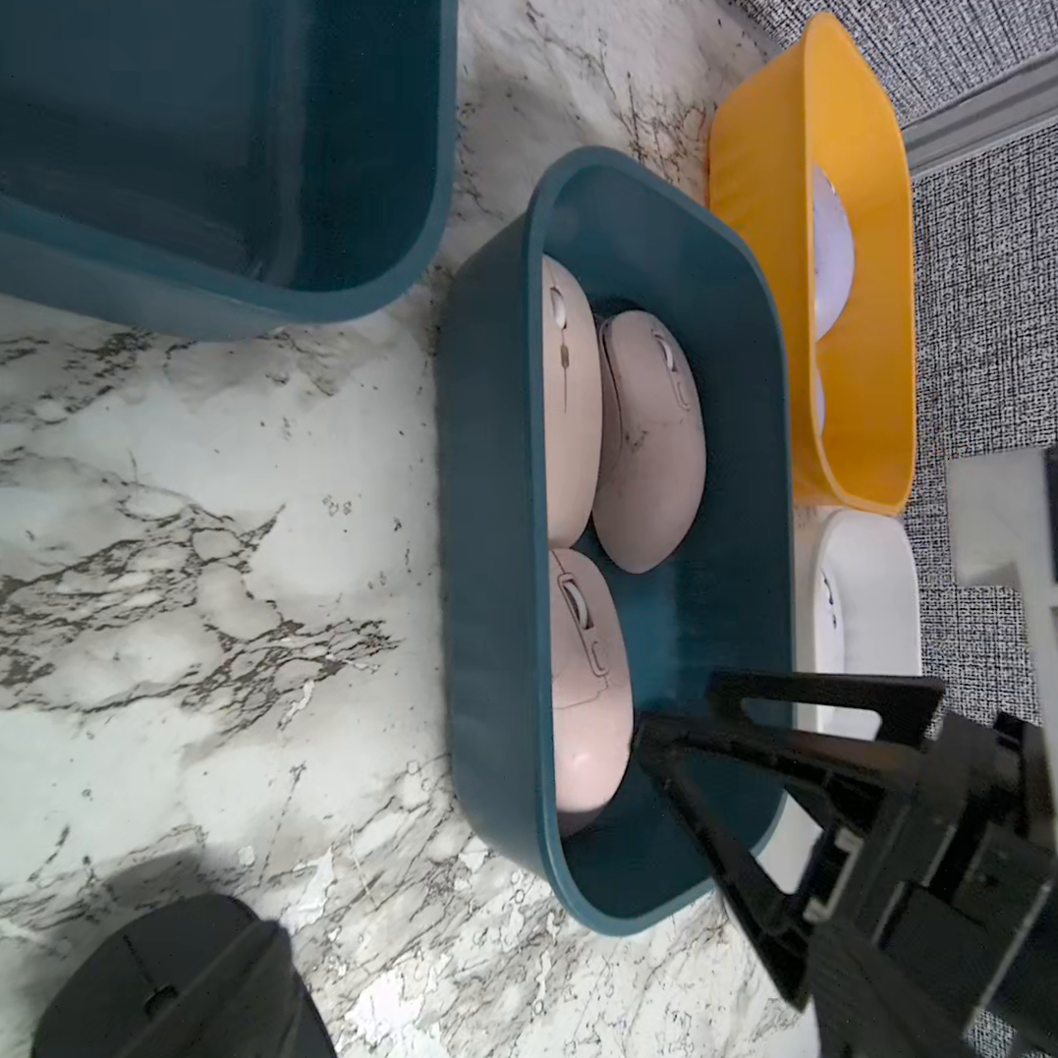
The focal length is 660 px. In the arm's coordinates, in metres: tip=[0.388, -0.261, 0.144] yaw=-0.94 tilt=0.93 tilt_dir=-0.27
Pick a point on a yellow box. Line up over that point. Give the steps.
Yellow box: pixel (809, 113)
Spot straight below the gripper: (207, 791)
Gap right in the picture ≈ 0.235 m
Gap up in the picture ≈ 0.266 m
Picture right, in the arm's axes = (cos(yaw), sin(yaw)) = (cos(-0.94), sin(-0.94)) = (0.590, -0.808)
Picture up, in the arm's axes = (-sin(yaw), cos(yaw)) = (0.808, 0.590)
Move = gap right × picture right + gap up × picture up = 0.235 × (0.590, -0.808) + 0.266 × (0.808, 0.590) = (0.354, -0.033) m
Target = tip + move = (0.388, -0.261) + (0.354, -0.033) = (0.742, -0.294) m
Distance to move = √(0.354² + (-0.033)²) = 0.356 m
Lined up to begin with (within 0.02 m)? 0.356 ≥ 0.02, so no
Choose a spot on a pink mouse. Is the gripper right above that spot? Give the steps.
Pink mouse: pixel (652, 461)
Spot straight below the gripper: (207, 791)
Gap right in the picture ≈ 0.155 m
Gap up in the picture ≈ 0.104 m
Picture right, in the arm's axes = (cos(yaw), sin(yaw)) = (cos(-0.94), sin(-0.94)) = (0.590, -0.808)
Picture up, in the arm's axes = (-sin(yaw), cos(yaw)) = (0.808, 0.590)
Move = gap right × picture right + gap up × picture up = 0.155 × (0.590, -0.808) + 0.104 × (0.808, 0.590) = (0.175, -0.064) m
Target = tip + move = (0.388, -0.261) + (0.175, -0.064) = (0.563, -0.325) m
Distance to move = √(0.175² + (-0.064)²) = 0.186 m
Lined up (within 0.02 m)? 0.186 ≥ 0.02, so no
